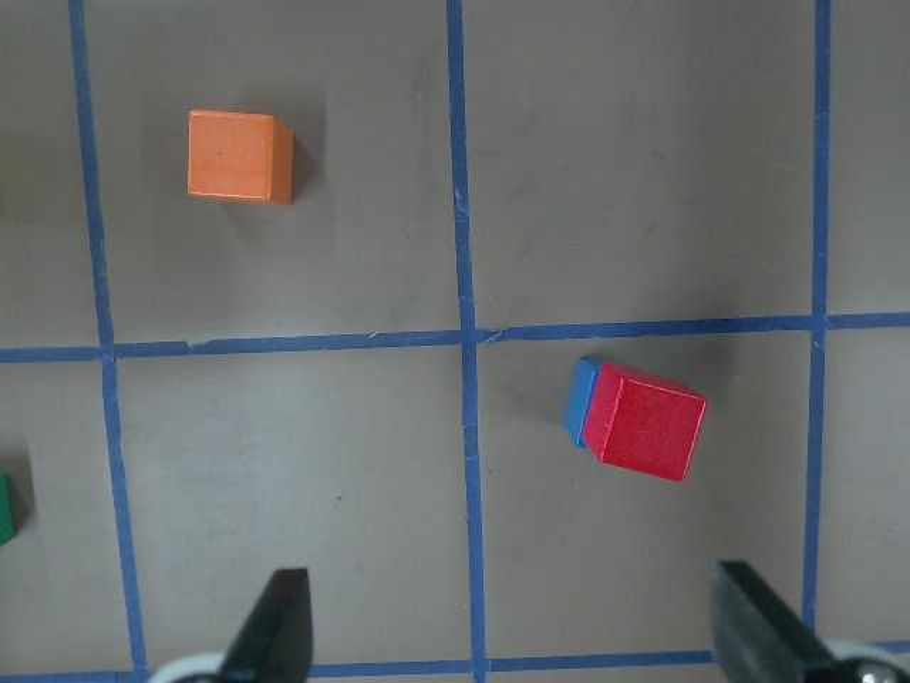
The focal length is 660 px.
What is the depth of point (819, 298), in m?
0.442
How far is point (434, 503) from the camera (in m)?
0.459
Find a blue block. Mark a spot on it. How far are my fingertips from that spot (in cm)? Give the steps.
Where the fingertips would meet: at (506, 579), depth ~ 16.0 cm
Blue block: at (586, 369), depth ~ 41.8 cm
Ahead = object depth - fingertip depth = 41.8 - 16.0 = 25.8 cm
Right of the fingertips ~ 6.9 cm
Down from the fingertips ~ -4.0 cm
Total distance = sqrt(ahead**2 + right**2 + down**2) = sqrt(25.8**2 + 6.9**2 + (-4.0)**2) = 27.0 cm
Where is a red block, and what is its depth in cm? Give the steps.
Pixel: (643, 423)
Opposite edges: (590, 407), (695, 438)
Size in pixels = sqrt((695 - 590)**2 + (438 - 407)**2) = 109 px
Actual size ~ 6.1 cm
Distance = focal length * actual size / size in pixels = 660 * 6.1 / 109 = 36.9 cm
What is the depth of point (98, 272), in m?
0.439
